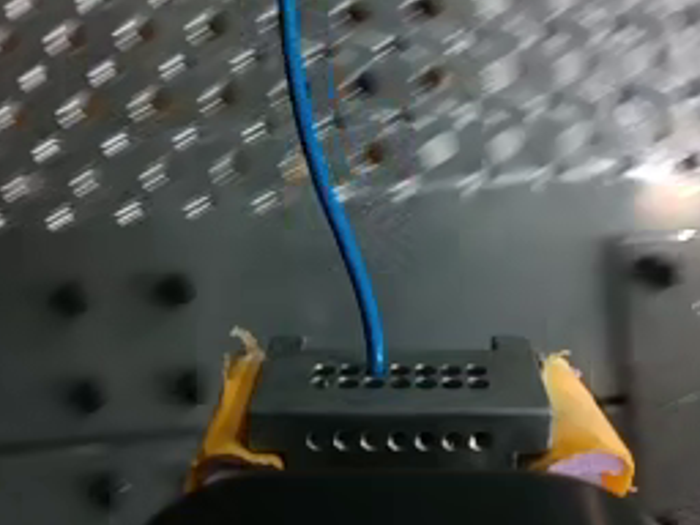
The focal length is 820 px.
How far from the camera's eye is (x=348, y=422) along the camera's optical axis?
0.107m

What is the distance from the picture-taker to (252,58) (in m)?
0.233

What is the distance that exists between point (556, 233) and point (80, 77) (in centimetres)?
14.2

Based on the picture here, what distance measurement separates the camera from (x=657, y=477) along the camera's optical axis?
0.789ft

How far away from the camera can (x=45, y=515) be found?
0.839 feet

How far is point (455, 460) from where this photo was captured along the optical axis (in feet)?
0.356

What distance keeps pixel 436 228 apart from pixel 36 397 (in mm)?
129

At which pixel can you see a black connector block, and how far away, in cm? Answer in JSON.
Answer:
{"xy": [392, 395], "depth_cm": 11.0}

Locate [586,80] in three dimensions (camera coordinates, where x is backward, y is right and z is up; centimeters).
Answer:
(-22.9, 6.6, 5.1)

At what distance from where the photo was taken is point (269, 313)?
0.797 ft

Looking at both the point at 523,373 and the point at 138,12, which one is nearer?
the point at 523,373

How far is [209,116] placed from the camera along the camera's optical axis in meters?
0.236

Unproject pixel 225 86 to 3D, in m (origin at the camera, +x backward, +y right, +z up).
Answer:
(-0.234, -0.035, 0.050)

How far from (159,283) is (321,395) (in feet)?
0.470

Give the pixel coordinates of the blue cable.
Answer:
[310, 129]

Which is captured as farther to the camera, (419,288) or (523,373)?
(419,288)

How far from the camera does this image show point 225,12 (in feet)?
0.759

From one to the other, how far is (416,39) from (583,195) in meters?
0.065

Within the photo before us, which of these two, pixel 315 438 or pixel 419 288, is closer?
pixel 315 438
